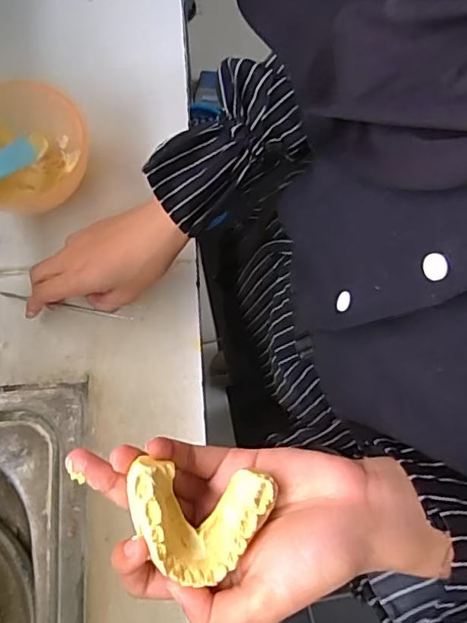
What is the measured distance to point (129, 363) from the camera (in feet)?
1.617

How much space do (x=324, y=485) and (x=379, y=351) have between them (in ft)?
0.238

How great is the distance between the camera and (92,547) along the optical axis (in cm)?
45.2

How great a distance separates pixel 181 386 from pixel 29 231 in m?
0.208

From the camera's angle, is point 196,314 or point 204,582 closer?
point 204,582

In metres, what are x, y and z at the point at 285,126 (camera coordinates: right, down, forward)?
(0.037, -0.138, 0.391)

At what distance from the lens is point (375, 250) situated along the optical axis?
0.265 m

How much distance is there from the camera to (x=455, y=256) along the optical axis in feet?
0.745

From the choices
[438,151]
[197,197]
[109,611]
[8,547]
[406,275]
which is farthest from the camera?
[8,547]

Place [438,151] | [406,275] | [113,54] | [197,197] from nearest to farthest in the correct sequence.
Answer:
[438,151], [406,275], [197,197], [113,54]

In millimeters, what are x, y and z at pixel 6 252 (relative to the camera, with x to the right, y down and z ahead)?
(-220, -58, 502)

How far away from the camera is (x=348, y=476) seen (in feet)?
0.926

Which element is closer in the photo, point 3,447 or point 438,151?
point 438,151

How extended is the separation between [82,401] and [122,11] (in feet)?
1.523

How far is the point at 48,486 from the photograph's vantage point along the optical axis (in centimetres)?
47.0

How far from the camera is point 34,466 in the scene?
474 millimetres

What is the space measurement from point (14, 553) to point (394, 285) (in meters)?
0.482

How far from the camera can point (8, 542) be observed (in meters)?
0.549

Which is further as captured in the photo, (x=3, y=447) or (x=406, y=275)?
(x=3, y=447)

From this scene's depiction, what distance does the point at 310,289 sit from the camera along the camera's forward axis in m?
0.360

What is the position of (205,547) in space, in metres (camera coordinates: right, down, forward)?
(-0.014, 0.112, 0.270)

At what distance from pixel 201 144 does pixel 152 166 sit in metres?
0.042

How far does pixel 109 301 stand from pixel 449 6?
1.070ft
